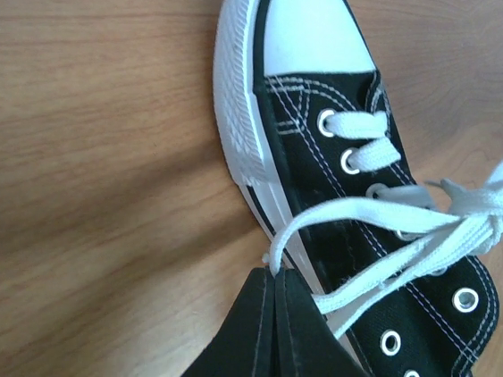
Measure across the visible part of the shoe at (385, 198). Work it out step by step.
Real size ~ 12.7 cm
Edge pixels: (214, 77), (487, 271)
Size in pixels = sqrt((487 - 214)**2 + (271 - 77)**2) = 335 px
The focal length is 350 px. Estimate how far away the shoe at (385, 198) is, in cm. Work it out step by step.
Depth = focal length * real size / size in pixels = 350 * 12.7 / 335 = 13.3 cm
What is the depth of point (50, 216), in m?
0.10
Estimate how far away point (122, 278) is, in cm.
10.9
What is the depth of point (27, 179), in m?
0.10
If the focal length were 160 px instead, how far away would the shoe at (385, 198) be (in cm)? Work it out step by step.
Depth = focal length * real size / size in pixels = 160 * 12.7 / 335 = 6.1 cm
